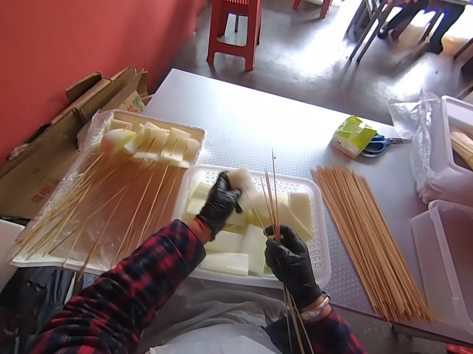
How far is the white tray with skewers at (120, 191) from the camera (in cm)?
46.8
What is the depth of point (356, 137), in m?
0.589
